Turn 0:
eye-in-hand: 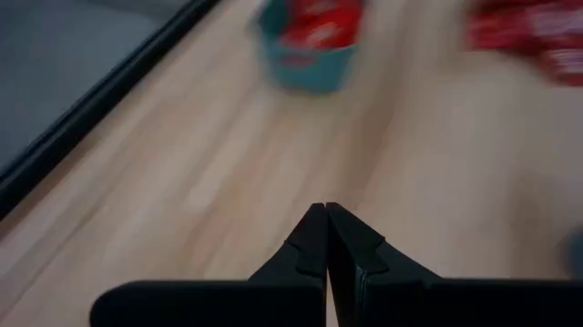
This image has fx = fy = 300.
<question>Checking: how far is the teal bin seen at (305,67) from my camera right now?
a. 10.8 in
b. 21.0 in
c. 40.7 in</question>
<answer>a. 10.8 in</answer>
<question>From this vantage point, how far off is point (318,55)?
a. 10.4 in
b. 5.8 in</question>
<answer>a. 10.4 in</answer>
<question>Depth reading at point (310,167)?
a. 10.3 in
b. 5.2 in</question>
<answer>a. 10.3 in</answer>
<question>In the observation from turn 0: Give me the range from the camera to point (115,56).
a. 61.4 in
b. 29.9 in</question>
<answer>a. 61.4 in</answer>
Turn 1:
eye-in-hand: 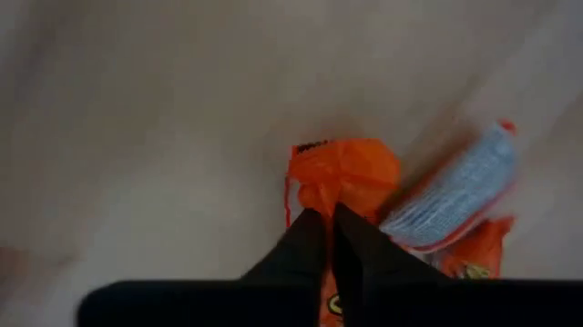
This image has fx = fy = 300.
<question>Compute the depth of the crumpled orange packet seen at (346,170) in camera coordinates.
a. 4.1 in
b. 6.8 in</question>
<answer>a. 4.1 in</answer>
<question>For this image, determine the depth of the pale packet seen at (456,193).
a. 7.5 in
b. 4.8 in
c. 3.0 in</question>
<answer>b. 4.8 in</answer>
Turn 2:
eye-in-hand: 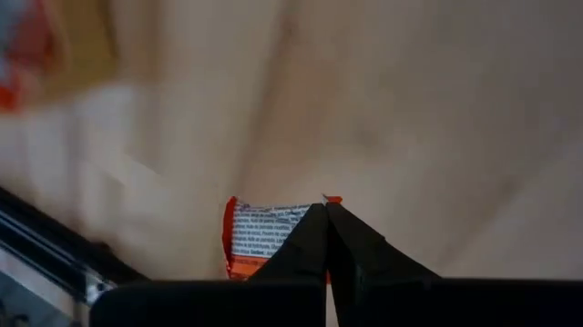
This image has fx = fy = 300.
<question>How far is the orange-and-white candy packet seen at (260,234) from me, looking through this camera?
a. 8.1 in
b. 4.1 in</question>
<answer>b. 4.1 in</answer>
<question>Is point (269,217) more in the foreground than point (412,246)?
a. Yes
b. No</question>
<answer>a. Yes</answer>
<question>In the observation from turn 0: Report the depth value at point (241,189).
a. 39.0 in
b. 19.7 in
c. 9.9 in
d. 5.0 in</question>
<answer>c. 9.9 in</answer>
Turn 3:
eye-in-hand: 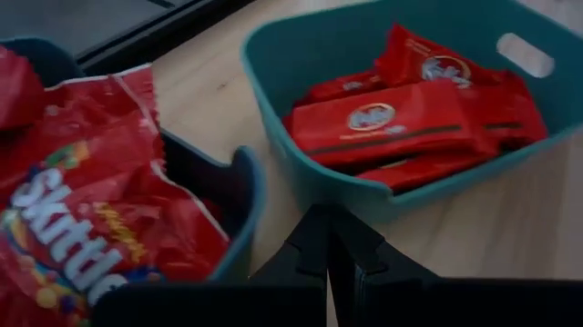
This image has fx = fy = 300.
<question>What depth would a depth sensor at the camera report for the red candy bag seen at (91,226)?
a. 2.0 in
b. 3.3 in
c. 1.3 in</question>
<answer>b. 3.3 in</answer>
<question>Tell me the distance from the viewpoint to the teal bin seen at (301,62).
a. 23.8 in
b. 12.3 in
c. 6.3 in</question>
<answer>c. 6.3 in</answer>
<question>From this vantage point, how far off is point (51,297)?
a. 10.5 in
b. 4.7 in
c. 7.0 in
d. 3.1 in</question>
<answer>d. 3.1 in</answer>
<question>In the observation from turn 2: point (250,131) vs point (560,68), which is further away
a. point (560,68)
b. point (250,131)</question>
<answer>b. point (250,131)</answer>
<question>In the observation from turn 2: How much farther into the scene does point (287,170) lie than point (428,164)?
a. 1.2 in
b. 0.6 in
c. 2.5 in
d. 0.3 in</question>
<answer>a. 1.2 in</answer>
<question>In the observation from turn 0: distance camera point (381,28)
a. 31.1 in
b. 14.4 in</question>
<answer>b. 14.4 in</answer>
